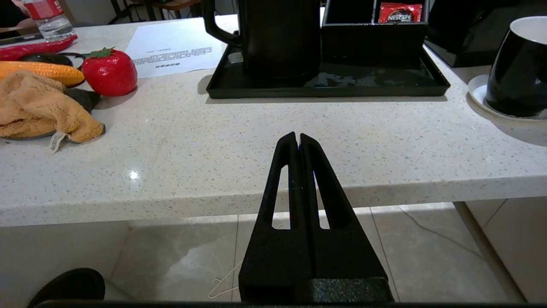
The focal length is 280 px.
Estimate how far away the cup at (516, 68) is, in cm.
33.5
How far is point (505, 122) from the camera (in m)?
0.347
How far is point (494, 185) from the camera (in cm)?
29.3
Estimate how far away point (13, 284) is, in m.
0.740
